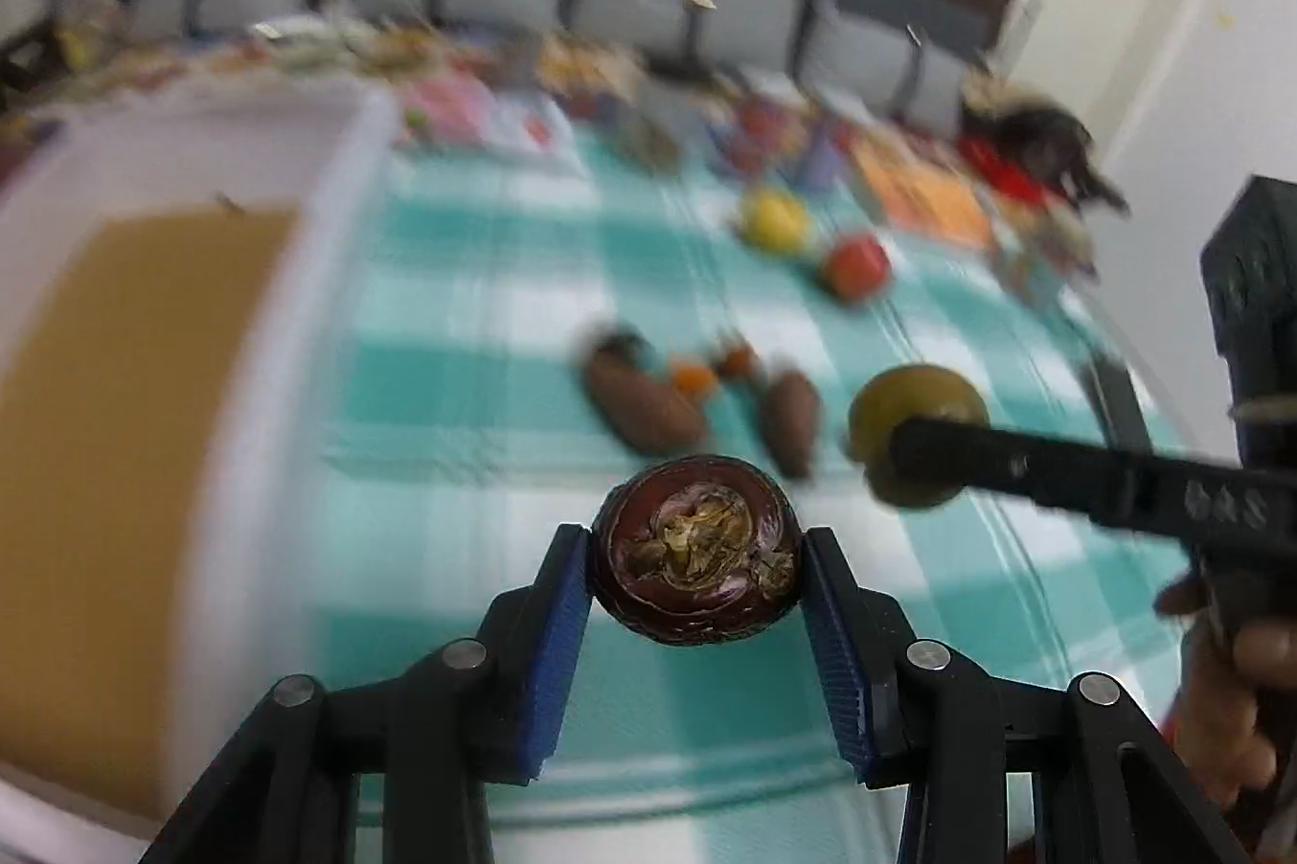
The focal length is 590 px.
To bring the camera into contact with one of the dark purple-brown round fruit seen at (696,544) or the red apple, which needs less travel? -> the dark purple-brown round fruit
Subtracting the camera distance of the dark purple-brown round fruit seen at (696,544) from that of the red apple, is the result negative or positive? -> positive
